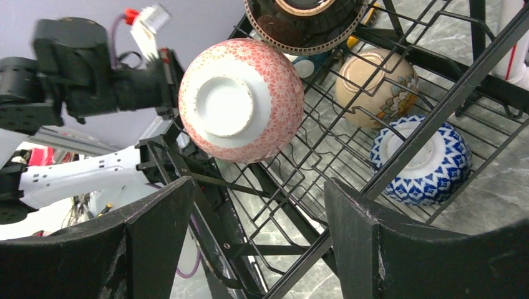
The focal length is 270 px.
Depth check: which is nearer the camera, the pink flower-patterned bowl located at [241, 99] or the blue-and-white bowl located at [436, 172]?
a) the blue-and-white bowl
b) the pink flower-patterned bowl
b

gripper aperture needed for the pink flower-patterned bowl located at [241, 99]?
a) 51 millimetres
b) 219 millimetres
c) 454 millimetres
d) 105 millimetres
d

